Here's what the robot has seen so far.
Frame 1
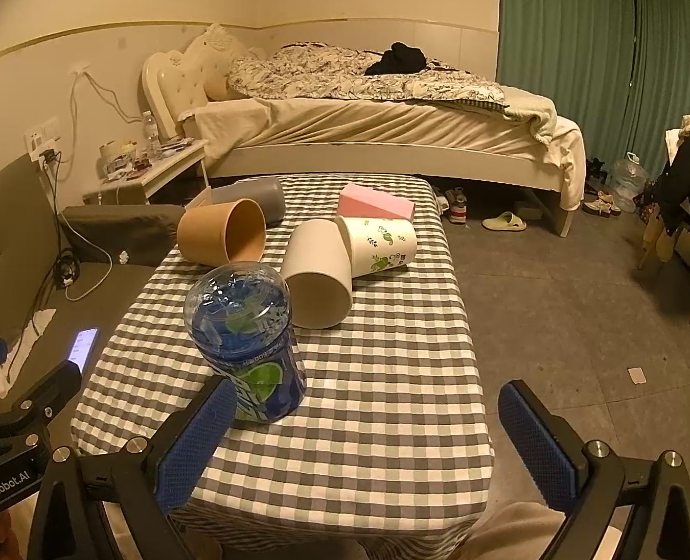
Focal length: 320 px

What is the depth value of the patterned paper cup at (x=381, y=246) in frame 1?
323 millimetres.
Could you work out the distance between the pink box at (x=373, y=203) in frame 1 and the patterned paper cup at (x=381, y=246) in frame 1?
91 millimetres.
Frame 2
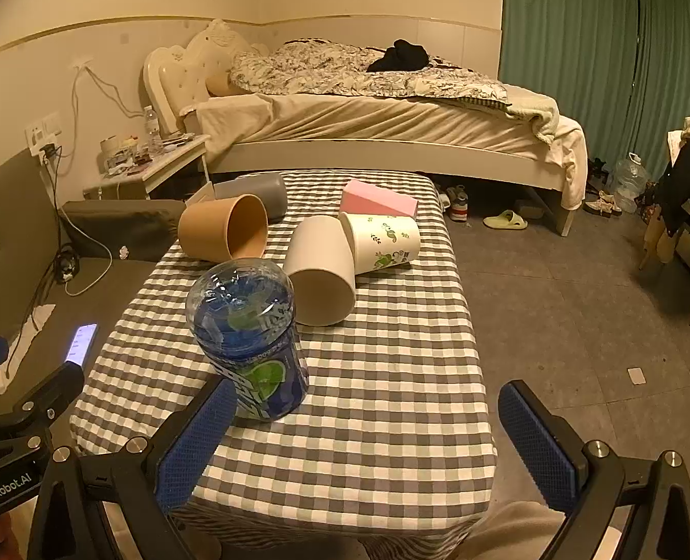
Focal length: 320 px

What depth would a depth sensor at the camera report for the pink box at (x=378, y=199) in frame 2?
386 millimetres.
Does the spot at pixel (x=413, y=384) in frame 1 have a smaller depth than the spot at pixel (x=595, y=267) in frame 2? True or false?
True.
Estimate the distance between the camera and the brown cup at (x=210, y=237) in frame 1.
325 millimetres.
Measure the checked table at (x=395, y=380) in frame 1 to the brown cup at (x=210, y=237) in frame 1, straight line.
243 millimetres.
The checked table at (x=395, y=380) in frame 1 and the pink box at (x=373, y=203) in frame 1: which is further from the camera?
The pink box.
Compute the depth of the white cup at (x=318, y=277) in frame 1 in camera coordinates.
262 millimetres.
